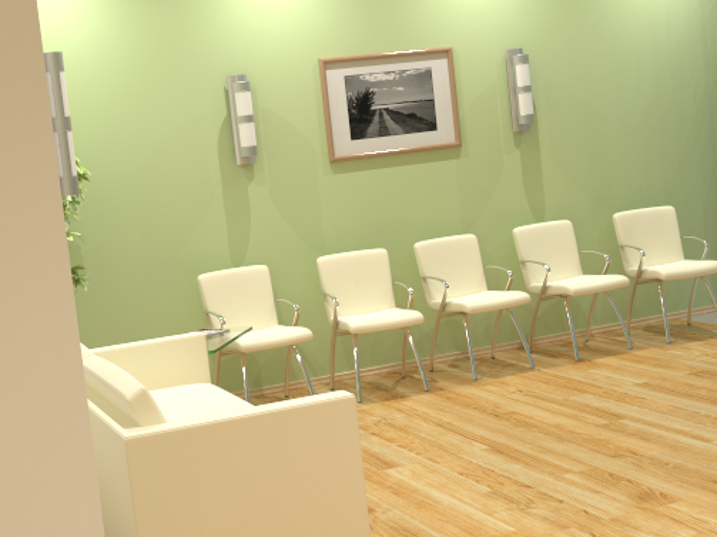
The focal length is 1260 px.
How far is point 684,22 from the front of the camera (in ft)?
31.3

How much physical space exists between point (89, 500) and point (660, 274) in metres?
5.69

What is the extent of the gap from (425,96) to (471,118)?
0.39m

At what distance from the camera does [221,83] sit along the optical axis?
817 cm

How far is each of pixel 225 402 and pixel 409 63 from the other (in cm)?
364

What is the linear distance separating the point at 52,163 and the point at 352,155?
4894 mm

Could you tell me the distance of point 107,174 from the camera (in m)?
7.91

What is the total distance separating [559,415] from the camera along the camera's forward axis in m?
7.09

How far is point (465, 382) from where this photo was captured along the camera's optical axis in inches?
322

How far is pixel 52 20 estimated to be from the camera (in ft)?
25.3

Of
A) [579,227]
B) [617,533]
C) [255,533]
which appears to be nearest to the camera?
[255,533]

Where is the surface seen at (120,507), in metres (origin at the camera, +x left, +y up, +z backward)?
(0.86, -0.87, -4.56)

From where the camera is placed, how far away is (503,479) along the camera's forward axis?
19.6 feet

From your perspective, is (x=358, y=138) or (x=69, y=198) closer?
(x=69, y=198)

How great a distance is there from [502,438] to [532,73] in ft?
10.8

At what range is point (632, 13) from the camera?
9358 millimetres

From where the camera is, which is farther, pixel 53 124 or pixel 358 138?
pixel 358 138

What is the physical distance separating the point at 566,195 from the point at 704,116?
134 cm

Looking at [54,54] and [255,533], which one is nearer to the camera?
[54,54]

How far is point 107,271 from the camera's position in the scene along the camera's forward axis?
7951 millimetres

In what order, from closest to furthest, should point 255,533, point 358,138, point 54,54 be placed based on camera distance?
1. point 54,54
2. point 255,533
3. point 358,138

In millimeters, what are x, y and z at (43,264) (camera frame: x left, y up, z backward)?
(947, 13, -3753)

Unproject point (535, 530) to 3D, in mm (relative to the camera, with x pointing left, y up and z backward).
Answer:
(-716, -1067, -5223)
